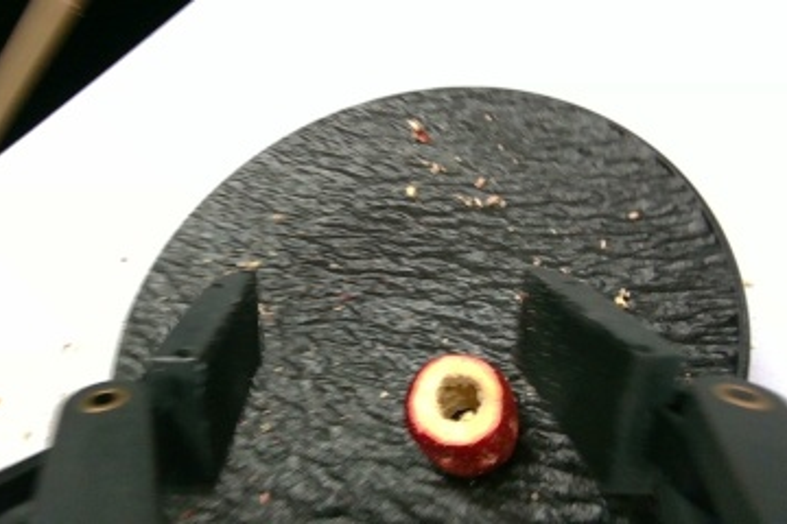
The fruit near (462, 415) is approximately 2.7 cm in width.
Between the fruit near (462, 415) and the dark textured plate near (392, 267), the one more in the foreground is the fruit.
